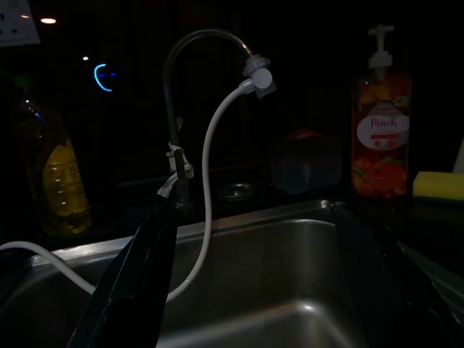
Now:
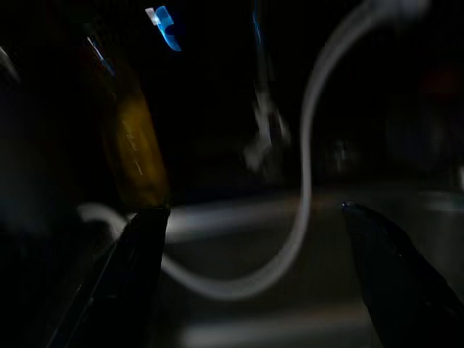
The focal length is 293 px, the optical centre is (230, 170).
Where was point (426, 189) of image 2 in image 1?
[298, 210]
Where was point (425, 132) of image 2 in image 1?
[295, 167]
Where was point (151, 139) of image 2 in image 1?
[75, 175]
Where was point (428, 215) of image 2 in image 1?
[298, 229]
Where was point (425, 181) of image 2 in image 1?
[297, 204]
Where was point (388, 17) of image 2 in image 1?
[249, 90]
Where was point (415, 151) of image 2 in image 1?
[290, 182]
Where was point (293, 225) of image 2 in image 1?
[199, 244]
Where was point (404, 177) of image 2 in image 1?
[283, 202]
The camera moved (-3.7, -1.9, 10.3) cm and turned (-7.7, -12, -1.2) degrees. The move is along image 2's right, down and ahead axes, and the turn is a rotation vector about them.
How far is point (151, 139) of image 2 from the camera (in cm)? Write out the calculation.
Same point in image 1: (75, 175)
Lens distortion: small
Corrected for the turn = (75, 175) rotated by (7.7, 12, 1.2) degrees = (146, 134)
Parallax in x = 146 - 151 = -5 px, too small to triangulate
Depth by eye ≈ 40.7 cm
